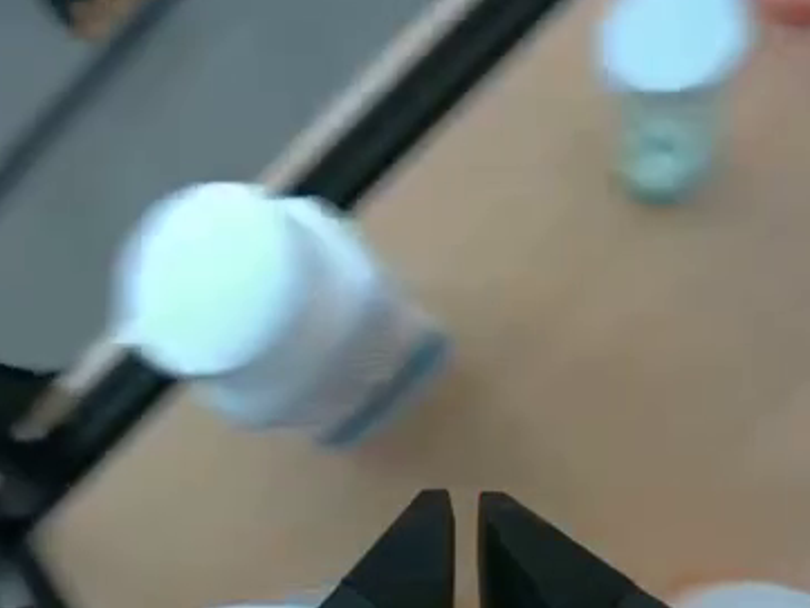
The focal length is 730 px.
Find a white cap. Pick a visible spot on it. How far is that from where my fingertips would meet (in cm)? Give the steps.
Where the fingertips would meet: at (466, 521), depth ≈ 11.0 cm
White cap: at (674, 41), depth ≈ 13.8 cm
Ahead = object depth − fingertip depth = 13.8 − 11.0 = 2.8 cm
Right of the fingertips ≈ 4.3 cm
Down from the fingertips ≈ -8.7 cm
Straight-line distance = √(ahead² + right² + down²) = √(2.8² + 4.3² + (-8.7)²) = 10.1 cm
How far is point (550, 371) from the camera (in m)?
0.197
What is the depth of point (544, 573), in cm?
7.7
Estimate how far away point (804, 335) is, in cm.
18.0
